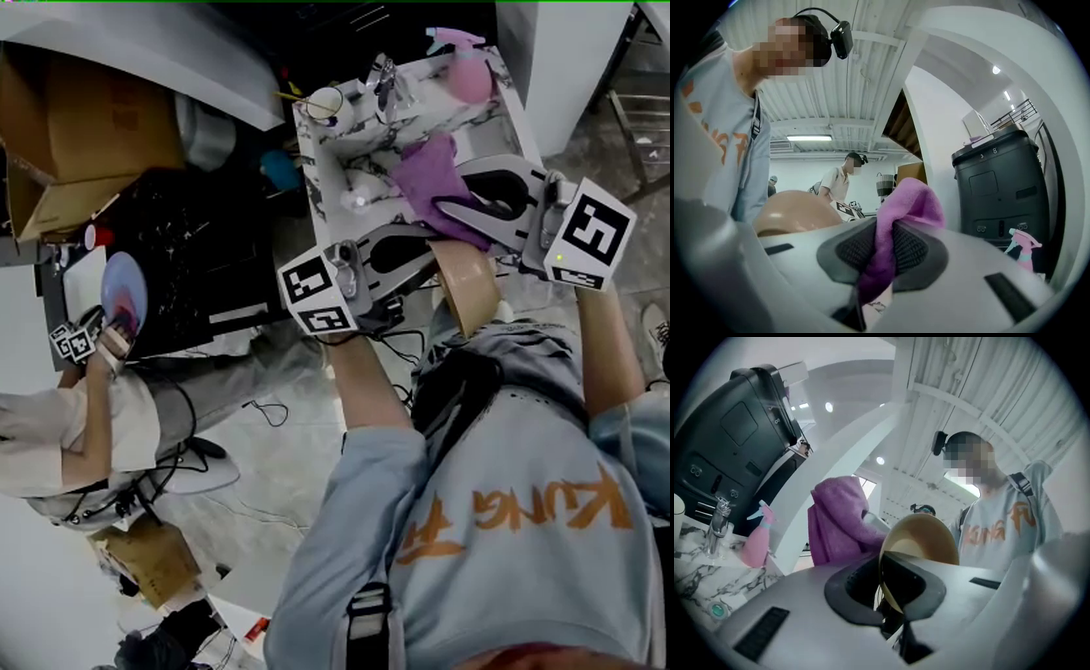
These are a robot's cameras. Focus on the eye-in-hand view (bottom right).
[request] Quick one: depth of the bowl near (925,539) in metres? Reply in plain English.
[reply] Approximately 0.14 m.
[request] If you stretched a string from the bowl near (925,539) straight to pixel (913,446), how long would it be in metres? Reply in plain English.
[reply] 2.13 m or so.
[request] Which object has the greater depth, pixel (913,446) or pixel (947,498)? Reply in plain English.
[reply] pixel (947,498)
[request] Is pixel (913,479) farther from the camera than pixel (932,464), or is it the other way around? Reply in plain English.
[reply] Pixel (913,479) is further.
[request] From where this photo was taken, how far away is pixel (849,566) in metres? Reply in plain English.
[reply] Roughly 0.07 m.
[request] Is pixel (944,529) located more distant from the camera compared to pixel (937,425)? True or false?
[reply] False
